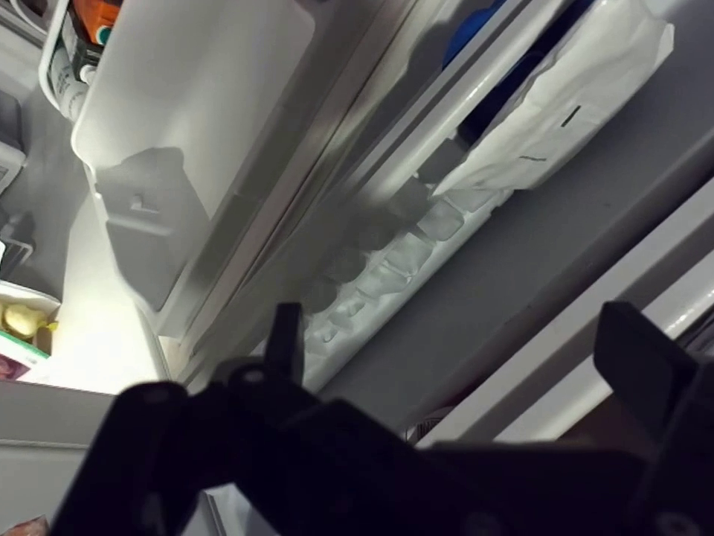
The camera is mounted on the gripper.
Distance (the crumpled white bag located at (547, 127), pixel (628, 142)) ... 0.097 metres
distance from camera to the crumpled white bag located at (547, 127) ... 0.339 metres
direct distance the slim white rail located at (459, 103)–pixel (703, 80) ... 0.177 metres
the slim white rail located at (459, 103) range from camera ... 0.332 metres
